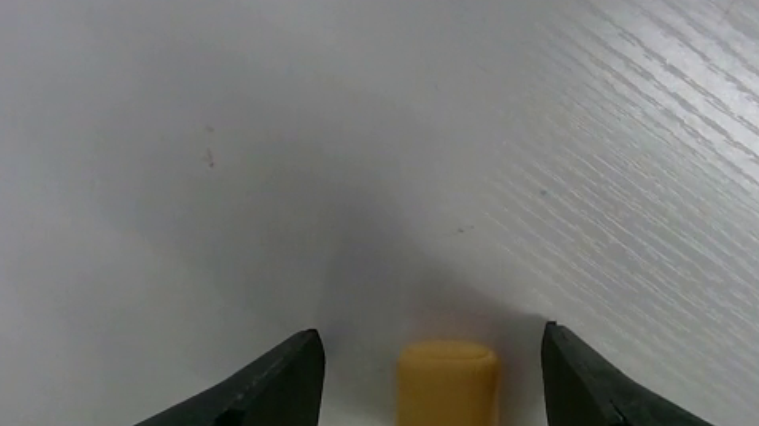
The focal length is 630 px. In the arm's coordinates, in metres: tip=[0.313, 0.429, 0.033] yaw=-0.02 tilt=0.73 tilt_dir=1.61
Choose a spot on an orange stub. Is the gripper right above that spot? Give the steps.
Orange stub: pixel (447, 379)
Spot straight below the gripper: (431, 341)
Gap right in the picture ~ 0.005 m
Gap up in the picture ~ -0.005 m
Picture right, in the arm's axes = (cos(yaw), sin(yaw)) = (cos(-0.02), sin(-0.02)) = (1.000, -0.020)
Picture up, in the arm's axes = (-sin(yaw), cos(yaw)) = (0.020, 1.000)
Move = gap right * picture right + gap up * picture up = 0.005 * (1.000, -0.020) + (-0.005) * (0.020, 1.000) = (0.005, -0.005) m
Goal = tip + move = (0.313, 0.429) + (0.005, -0.005) = (0.318, 0.424) m
Distance to move = sqrt(0.005**2 + (-0.005)**2) = 0.007 m
Lined up (within 0.02 m)? 0.007 < 0.02, so yes
